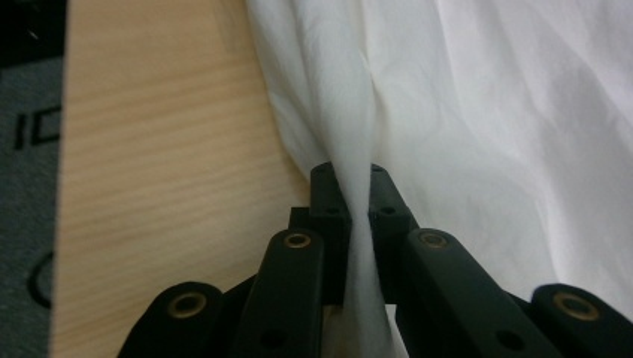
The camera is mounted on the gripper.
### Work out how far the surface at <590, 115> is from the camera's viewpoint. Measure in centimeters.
15.7 cm

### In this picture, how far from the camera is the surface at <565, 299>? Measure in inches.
2.4 in

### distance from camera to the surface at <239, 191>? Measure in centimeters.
13.7 cm

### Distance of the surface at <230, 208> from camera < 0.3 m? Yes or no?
yes

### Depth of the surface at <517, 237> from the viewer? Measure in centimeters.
14.1 cm

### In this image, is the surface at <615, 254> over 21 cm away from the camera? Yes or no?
no

